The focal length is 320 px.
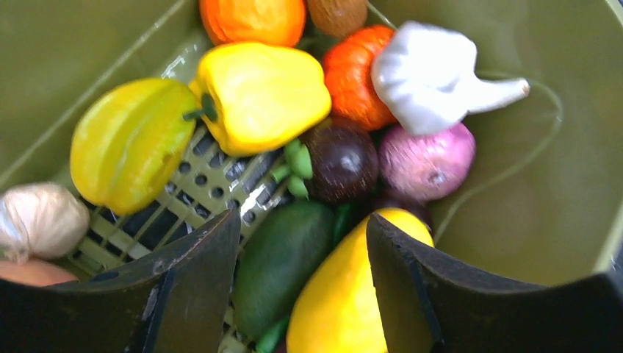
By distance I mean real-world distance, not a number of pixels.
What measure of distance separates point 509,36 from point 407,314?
193mm

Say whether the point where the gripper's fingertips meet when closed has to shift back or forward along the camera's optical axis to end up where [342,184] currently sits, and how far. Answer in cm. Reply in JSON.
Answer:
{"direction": "forward", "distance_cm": 6.4}

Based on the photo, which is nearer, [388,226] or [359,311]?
[388,226]

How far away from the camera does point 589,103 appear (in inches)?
7.05

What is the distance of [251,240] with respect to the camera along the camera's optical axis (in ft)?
0.725

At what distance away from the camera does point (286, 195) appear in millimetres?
263

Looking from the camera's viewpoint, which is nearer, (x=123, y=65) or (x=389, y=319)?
(x=389, y=319)

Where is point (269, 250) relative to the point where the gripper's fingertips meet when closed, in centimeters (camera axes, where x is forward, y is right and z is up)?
(5.5, -2.1, -2.7)

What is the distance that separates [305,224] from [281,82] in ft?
0.307

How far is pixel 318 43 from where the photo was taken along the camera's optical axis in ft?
0.804

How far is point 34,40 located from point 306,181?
0.161 meters

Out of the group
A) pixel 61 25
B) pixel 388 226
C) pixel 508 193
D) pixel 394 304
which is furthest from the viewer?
pixel 508 193

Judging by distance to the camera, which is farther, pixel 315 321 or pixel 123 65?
pixel 123 65

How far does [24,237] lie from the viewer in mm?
177

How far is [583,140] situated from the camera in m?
0.183

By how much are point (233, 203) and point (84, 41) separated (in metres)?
0.143

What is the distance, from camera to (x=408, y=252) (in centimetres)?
9.4

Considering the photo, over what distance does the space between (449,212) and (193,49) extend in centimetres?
24.1

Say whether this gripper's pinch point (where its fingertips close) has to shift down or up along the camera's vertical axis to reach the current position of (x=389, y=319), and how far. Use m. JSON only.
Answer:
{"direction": "down", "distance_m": 0.029}

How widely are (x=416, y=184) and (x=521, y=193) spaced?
0.067 m

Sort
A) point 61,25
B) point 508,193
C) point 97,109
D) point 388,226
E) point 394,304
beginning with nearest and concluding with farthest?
point 394,304, point 388,226, point 61,25, point 97,109, point 508,193

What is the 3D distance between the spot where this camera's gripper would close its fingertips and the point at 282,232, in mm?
63

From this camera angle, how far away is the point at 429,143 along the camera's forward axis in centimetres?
22.3

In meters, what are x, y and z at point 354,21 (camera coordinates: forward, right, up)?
(0.214, 0.033, 0.107)

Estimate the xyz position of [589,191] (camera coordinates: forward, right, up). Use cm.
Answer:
(17.0, 15.4, -0.7)

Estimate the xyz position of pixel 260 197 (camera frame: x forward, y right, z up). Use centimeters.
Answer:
(26.0, -3.7, -1.5)

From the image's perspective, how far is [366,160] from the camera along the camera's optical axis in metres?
0.216
